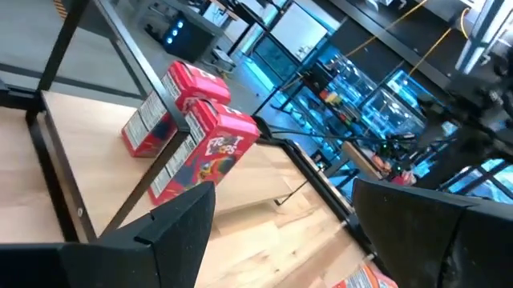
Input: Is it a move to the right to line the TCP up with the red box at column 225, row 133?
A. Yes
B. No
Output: B
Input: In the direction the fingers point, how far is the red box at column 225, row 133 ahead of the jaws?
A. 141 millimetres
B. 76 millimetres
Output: A
